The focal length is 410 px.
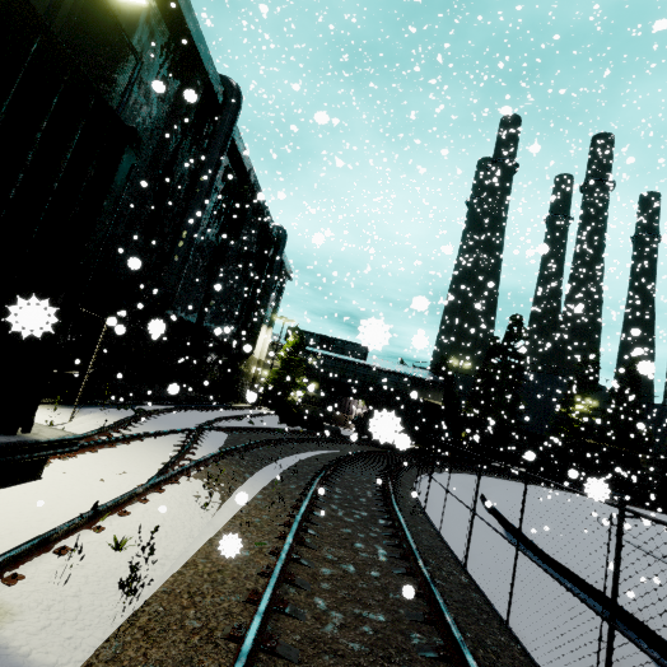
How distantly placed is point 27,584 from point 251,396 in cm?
278

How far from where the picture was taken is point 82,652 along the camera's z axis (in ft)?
11.0

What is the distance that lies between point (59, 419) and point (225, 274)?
18.3 metres

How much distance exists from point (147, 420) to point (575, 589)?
13.3 metres

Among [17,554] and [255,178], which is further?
[255,178]

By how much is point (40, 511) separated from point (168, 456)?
4791 mm

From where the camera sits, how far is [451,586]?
6617 millimetres

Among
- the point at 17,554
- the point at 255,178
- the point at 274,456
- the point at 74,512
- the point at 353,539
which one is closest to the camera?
the point at 17,554

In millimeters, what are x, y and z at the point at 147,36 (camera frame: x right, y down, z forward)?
(-7007, -11194, 14721)

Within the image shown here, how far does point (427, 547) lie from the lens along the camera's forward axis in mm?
8295

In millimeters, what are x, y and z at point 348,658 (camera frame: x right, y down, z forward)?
(138, 3075, 4055)

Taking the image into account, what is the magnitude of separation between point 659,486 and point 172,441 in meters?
45.8

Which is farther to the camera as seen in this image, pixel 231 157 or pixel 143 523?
pixel 231 157

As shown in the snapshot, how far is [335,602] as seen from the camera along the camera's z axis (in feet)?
16.7

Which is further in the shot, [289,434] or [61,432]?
[289,434]

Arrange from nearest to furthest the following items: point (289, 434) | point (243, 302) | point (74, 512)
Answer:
point (74, 512) → point (289, 434) → point (243, 302)

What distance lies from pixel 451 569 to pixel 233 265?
86.6ft

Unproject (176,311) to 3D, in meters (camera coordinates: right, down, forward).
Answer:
(-8.88, -1.34, 23.00)

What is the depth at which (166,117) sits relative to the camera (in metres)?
17.2

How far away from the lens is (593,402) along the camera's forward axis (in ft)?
157

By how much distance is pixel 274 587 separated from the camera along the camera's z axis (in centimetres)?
460

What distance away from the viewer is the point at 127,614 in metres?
3.99

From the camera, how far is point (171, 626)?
154 inches
